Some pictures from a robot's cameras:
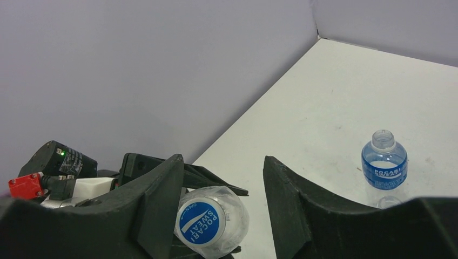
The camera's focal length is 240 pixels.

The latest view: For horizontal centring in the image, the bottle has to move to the left.
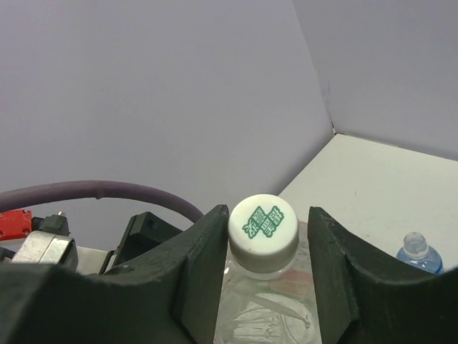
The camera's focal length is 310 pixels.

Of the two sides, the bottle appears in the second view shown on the right.
